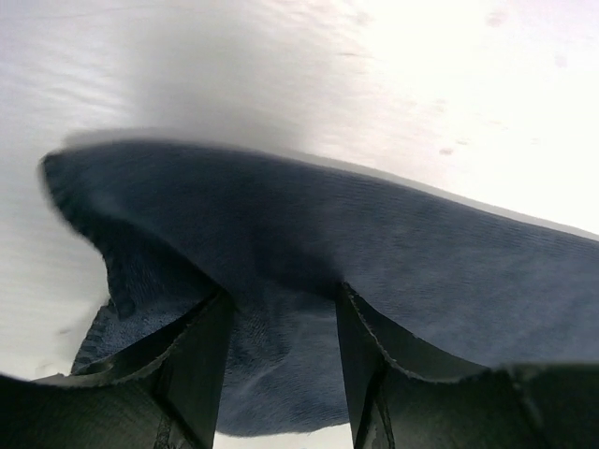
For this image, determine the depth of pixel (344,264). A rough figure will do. 143 millimeters.
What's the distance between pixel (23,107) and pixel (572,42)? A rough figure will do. 167 millimeters.
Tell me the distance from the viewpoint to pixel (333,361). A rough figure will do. 178 millimeters.
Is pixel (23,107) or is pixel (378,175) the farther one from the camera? Pixel (378,175).
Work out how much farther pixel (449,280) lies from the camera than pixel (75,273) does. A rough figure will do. 37 millimeters.
